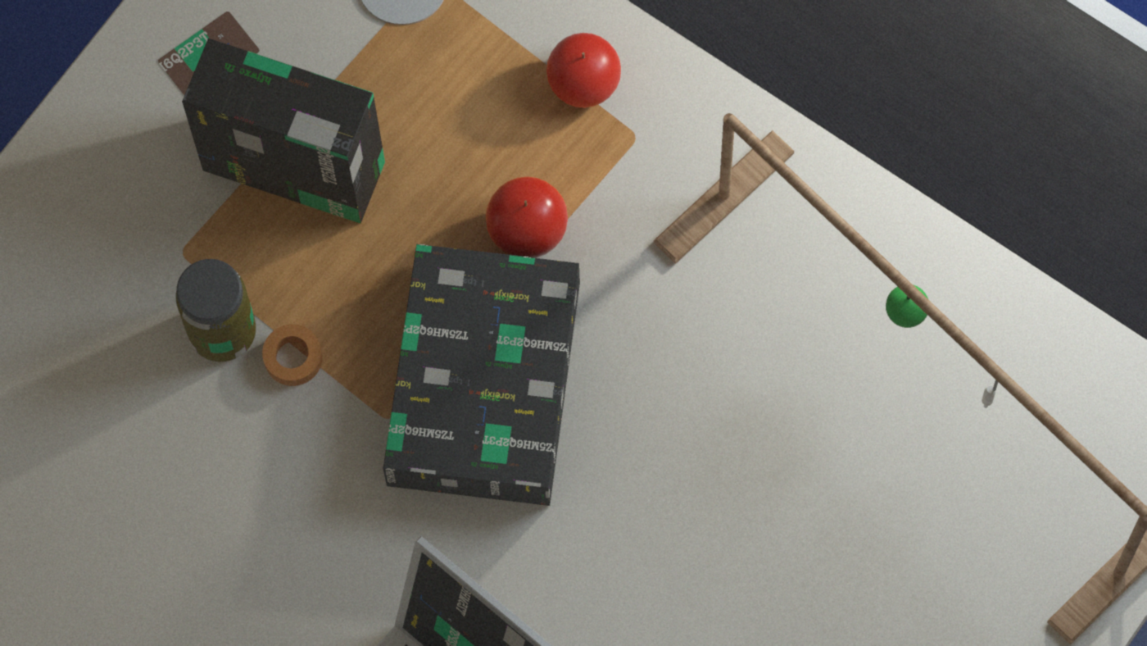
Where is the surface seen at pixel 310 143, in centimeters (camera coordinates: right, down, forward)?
(-24.0, -16.4, 361.3)

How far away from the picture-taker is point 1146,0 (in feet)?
14.856

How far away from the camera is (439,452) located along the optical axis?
3.652m

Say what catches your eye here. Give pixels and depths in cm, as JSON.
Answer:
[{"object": "ball", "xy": [904, 309], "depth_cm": 355.3}, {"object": "box", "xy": [482, 375], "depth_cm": 367.4}]

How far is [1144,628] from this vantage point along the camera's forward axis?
4303 millimetres

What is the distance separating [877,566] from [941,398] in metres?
0.176

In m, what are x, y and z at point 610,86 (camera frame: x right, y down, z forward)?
(0.036, -0.226, 3.778)

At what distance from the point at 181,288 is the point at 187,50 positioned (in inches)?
12.31

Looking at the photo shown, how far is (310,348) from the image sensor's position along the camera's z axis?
12.235 ft

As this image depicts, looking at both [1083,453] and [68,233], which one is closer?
[1083,453]

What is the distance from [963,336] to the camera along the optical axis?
11.523ft

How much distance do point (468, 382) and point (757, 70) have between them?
0.815 meters

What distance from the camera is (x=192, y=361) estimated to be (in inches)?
147.54

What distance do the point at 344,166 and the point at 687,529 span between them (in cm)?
46.5

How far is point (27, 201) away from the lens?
149.57 inches

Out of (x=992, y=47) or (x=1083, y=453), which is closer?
(x=1083, y=453)

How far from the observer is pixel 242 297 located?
3645 mm
